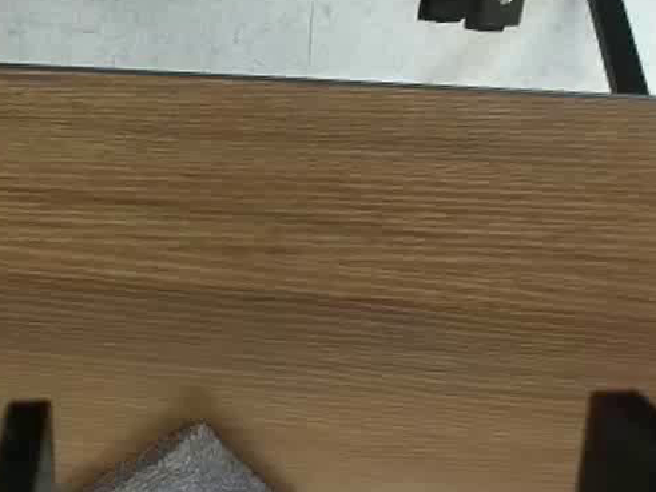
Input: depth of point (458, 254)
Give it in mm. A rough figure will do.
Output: 508 millimetres
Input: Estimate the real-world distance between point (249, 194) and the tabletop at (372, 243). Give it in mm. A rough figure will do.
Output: 67 millimetres
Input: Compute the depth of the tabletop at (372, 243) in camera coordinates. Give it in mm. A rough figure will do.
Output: 503 millimetres
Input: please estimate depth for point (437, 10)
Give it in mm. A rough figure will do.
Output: 480 millimetres
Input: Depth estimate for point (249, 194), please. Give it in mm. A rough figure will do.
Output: 489 millimetres
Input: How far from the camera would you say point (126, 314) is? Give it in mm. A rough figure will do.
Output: 504 millimetres
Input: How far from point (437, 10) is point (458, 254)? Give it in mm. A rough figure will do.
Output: 118 millimetres
